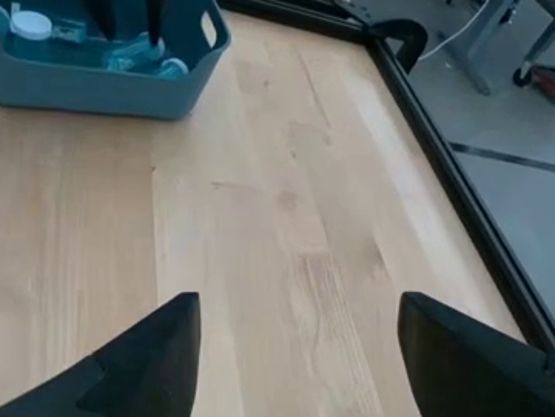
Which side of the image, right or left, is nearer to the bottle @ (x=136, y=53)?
Left.
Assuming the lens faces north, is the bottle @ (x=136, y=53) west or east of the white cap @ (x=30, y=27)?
East.
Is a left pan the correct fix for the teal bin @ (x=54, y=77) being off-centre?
Yes.
